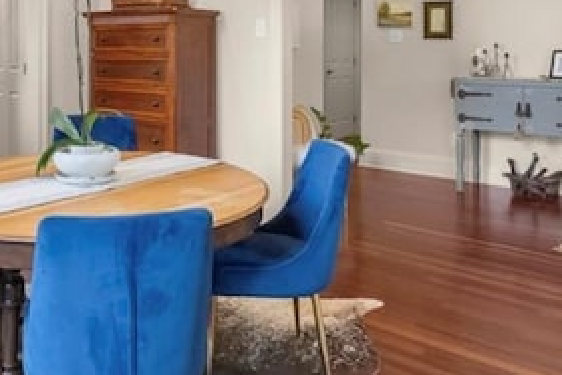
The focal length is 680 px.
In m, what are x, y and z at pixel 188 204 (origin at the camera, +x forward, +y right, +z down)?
(2.08, -0.29, 0.05)

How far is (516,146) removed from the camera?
20.9ft

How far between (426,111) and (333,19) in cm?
232

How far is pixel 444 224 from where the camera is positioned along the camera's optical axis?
499cm

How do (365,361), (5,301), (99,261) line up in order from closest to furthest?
(99,261)
(5,301)
(365,361)

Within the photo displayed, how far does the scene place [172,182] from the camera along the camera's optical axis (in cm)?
242

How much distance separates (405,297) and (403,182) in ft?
9.94

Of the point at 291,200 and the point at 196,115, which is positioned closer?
the point at 291,200

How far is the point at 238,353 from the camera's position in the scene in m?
2.80

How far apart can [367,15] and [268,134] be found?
312cm

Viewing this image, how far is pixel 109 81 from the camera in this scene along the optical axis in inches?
182

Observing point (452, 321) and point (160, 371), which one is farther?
point (452, 321)

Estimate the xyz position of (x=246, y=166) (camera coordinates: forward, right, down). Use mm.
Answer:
(4715, -246, -150)

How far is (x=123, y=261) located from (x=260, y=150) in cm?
320

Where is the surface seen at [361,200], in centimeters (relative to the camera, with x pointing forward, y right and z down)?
(565, 61, 9)

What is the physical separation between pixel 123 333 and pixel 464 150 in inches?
204

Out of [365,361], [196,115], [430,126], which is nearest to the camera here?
[365,361]

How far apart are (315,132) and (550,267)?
150cm

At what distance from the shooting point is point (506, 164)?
6.44 meters

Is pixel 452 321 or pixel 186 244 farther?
pixel 452 321

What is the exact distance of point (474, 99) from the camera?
609cm

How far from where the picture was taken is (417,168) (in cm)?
697

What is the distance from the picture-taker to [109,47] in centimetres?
460
